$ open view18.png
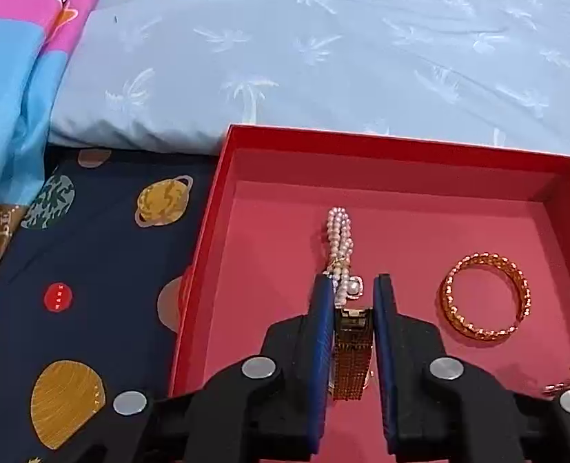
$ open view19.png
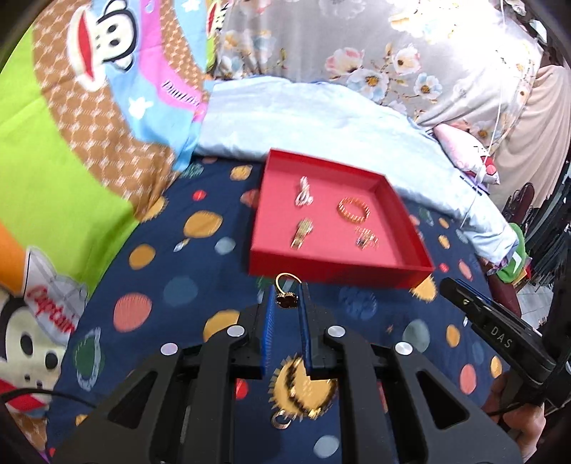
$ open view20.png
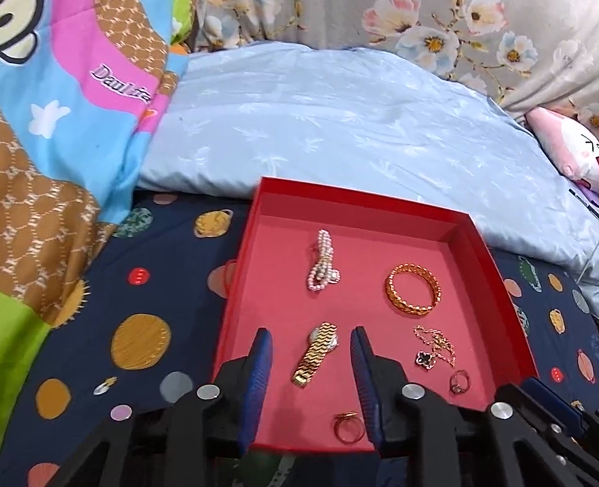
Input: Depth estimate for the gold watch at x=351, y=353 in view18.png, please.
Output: From where the picture was taken, the gold watch at x=351, y=353 in view18.png is about 0.126 m away.
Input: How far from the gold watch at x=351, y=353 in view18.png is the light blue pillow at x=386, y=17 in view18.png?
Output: The 3D distance between the light blue pillow at x=386, y=17 in view18.png and the gold watch at x=351, y=353 in view18.png comes to 0.343 m.
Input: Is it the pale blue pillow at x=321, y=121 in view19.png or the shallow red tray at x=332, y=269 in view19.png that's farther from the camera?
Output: Looking at the pale blue pillow at x=321, y=121 in view19.png and the shallow red tray at x=332, y=269 in view19.png, the one further back is the pale blue pillow.
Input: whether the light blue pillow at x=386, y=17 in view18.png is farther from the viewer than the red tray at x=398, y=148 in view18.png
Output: Yep
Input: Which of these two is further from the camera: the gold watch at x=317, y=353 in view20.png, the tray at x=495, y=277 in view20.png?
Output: Between the gold watch at x=317, y=353 in view20.png and the tray at x=495, y=277 in view20.png, the greater distance from the camera belongs to the tray.
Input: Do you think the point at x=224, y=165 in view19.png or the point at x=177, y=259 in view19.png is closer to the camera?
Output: Between the point at x=224, y=165 in view19.png and the point at x=177, y=259 in view19.png, the one that comes first in depth is the point at x=177, y=259 in view19.png.
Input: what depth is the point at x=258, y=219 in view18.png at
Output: The point at x=258, y=219 in view18.png sits 0.268 m from the camera.
